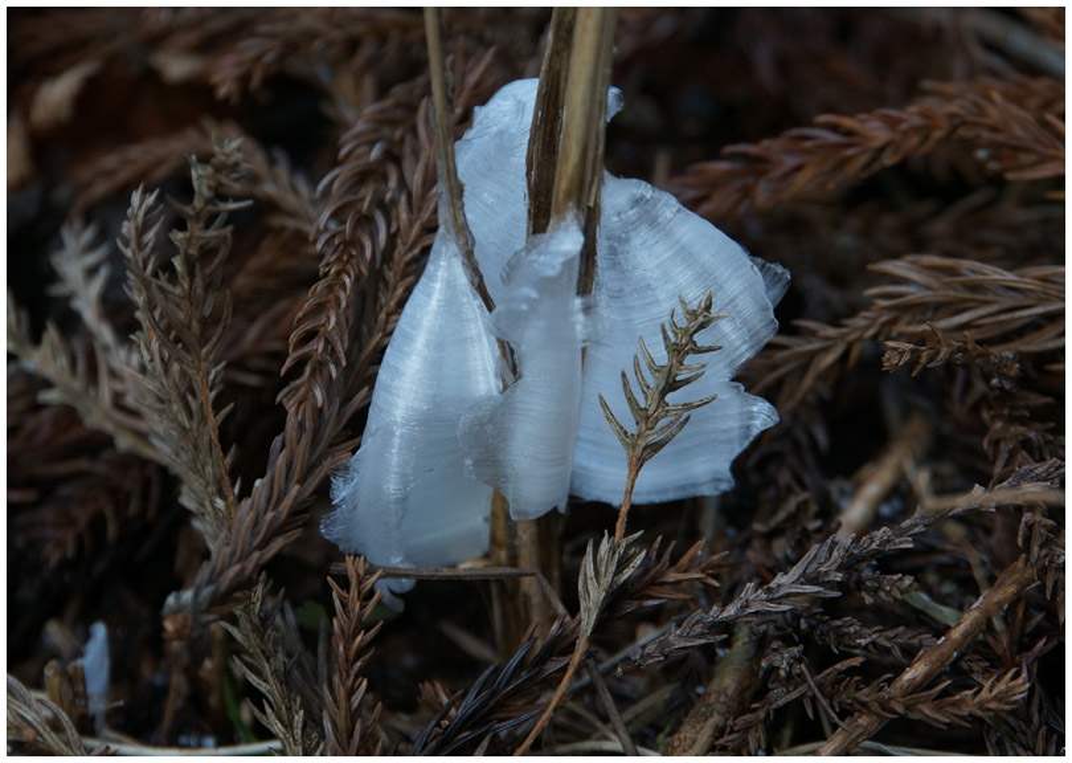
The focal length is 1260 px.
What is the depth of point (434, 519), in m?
0.187
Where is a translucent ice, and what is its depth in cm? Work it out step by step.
Position in the image: (549, 390)
Endpoints: (343, 549), (700, 219)
Apparent size = sqrt((700 - 343)^2 + (549 - 219)^2) = 486 px
Actual size ≈ 6.7 cm
Depth = focal length * actual size / apparent size = 1260 * 6.7 / 486 = 17.4 cm
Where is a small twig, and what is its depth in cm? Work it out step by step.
Position in the image: (449, 154)
Endpoints: (425, 8), (489, 310)
Apparent size = sqrt((489 - 425)^2 + (310 - 8)^2) = 309 px
Actual size ≈ 4.1 cm
Depth = focal length * actual size / apparent size = 1260 * 4.1 / 309 = 16.7 cm
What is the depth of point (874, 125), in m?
0.221
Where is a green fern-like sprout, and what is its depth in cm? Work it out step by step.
Position in the image: (658, 392)
Endpoints: (616, 535), (708, 292)
Apparent size = sqrt((708 - 616)^2 + (535 - 292)^2) = 260 px
Actual size ≈ 3.4 cm
Depth = focal length * actual size / apparent size = 1260 * 3.4 / 260 = 16.5 cm
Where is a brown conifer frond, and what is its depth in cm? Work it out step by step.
Position in the image: (185, 338)
Endpoints: (193, 167), (209, 545)
Apparent size = sqrt((209 - 193)^2 + (545 - 167)^2) = 378 px
Actual size ≈ 5.3 cm
Depth = focal length * actual size / apparent size = 1260 * 5.3 / 378 = 17.7 cm
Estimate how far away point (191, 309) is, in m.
0.173
